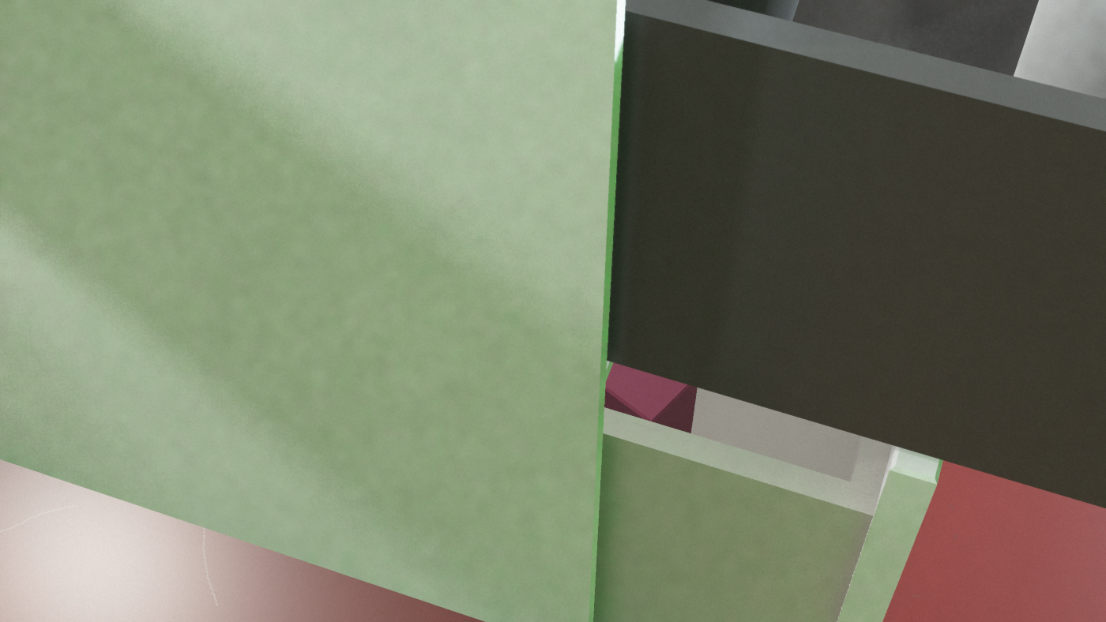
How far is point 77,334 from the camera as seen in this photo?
480 mm

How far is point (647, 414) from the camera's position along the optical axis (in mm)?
537

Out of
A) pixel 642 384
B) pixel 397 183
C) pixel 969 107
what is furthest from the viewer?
pixel 642 384

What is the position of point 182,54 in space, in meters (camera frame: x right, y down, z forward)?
(-0.081, -0.056, 0.354)

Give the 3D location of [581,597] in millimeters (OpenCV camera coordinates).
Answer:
(9, 90, 504)

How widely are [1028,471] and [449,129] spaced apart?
0.162m

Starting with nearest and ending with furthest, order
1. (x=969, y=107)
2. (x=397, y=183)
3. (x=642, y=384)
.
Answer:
(x=969, y=107) → (x=397, y=183) → (x=642, y=384)

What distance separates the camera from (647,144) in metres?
0.340

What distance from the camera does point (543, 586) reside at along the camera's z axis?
19.94 inches

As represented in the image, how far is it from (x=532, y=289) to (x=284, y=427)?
133 mm

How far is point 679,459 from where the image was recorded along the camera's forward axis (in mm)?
437

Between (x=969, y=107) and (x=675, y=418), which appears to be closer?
(x=969, y=107)

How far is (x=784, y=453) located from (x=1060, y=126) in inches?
11.42

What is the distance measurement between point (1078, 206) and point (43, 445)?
0.377m

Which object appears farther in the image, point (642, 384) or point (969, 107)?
point (642, 384)

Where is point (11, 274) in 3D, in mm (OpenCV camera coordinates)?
(-156, -11, 464)

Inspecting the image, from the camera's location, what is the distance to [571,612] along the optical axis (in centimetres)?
51.5

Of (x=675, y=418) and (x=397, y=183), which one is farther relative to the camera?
(x=675, y=418)

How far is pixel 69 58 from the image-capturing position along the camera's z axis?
370 millimetres

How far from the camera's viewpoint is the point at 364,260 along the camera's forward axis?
0.394 meters

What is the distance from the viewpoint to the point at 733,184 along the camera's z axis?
0.340m

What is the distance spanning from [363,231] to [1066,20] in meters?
0.171

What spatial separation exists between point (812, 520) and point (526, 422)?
0.082m
